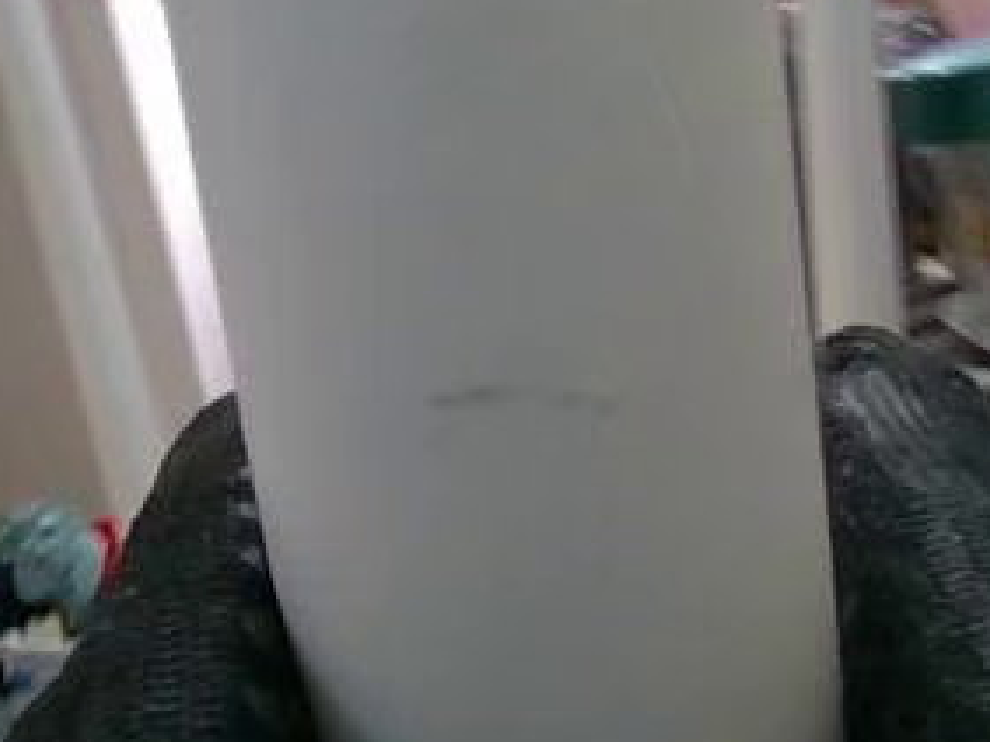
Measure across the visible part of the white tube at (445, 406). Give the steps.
Real size ≈ 2.6 cm
Endpoints: (250, 427), (807, 369)
Apparent size = √((807 − 250)² + (427 − 369)²) = 560 px
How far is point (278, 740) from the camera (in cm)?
6.4
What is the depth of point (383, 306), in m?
0.06
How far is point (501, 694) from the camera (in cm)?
6.3
